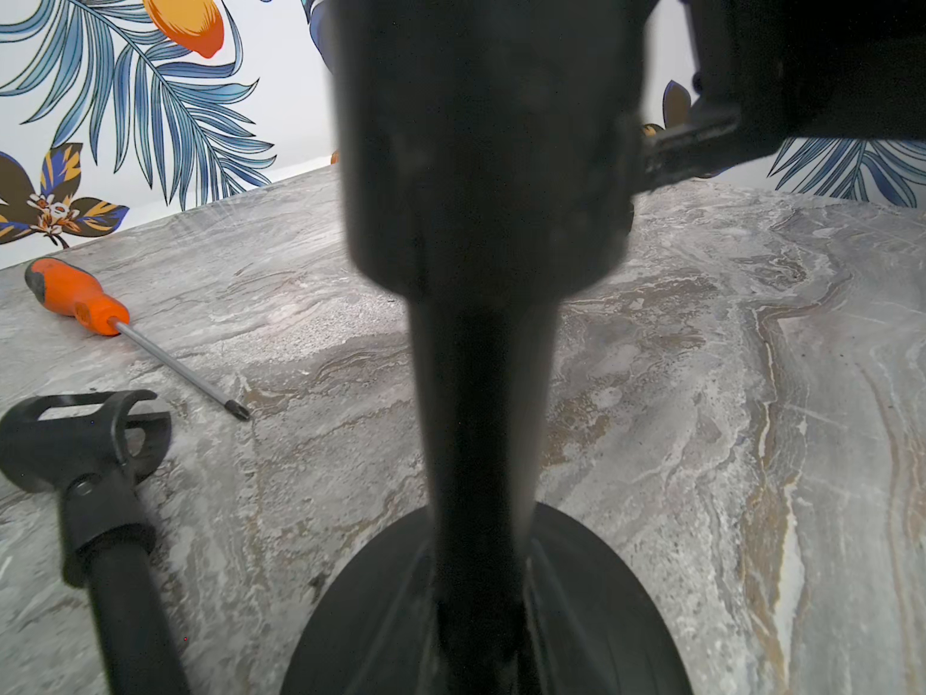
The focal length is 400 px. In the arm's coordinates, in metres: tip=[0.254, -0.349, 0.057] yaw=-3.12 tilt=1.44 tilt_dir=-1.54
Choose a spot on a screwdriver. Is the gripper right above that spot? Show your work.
Screwdriver: at (69, 291)
Spot straight below the gripper: (491, 655)
Error right in the image ≈ -0.278 m
Error up in the image ≈ 0.187 m
Image right, in the arm's axes = (cos(yaw), sin(yaw)) = (cos(-3.12), sin(-3.12)) = (-1.000, -0.022)
Image up, in the arm's axes = (-sin(yaw), cos(yaw)) = (0.022, -1.000)
Move = error right × image right + error up × image up = -0.278 × (-1.000, -0.022) + 0.187 × (0.022, -1.000) = (0.282, -0.181) m
New position = tip + move = (0.254, -0.349) + (0.282, -0.181) = (0.536, -0.530) m
Length of the move = √(0.282² + (-0.181)²) = 0.335 m
Lined up (within 0.02 m)? 0.335 ≥ 0.02, so no
